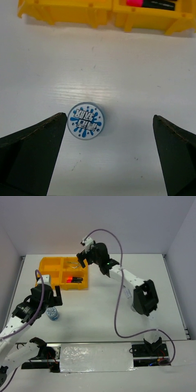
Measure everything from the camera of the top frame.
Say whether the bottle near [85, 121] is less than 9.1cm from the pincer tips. no
